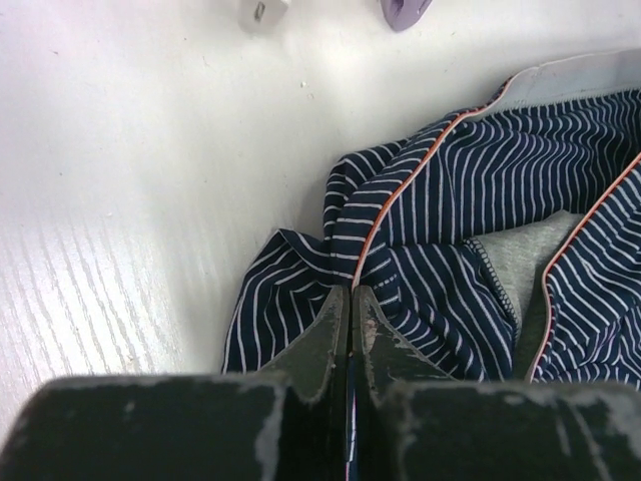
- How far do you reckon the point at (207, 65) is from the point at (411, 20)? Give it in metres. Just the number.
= 0.096
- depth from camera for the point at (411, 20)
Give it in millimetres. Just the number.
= 199
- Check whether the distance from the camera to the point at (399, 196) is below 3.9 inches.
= nope
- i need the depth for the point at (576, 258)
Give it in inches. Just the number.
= 8.2
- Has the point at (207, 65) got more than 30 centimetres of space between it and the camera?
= nope
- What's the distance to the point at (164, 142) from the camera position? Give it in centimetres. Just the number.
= 17.1
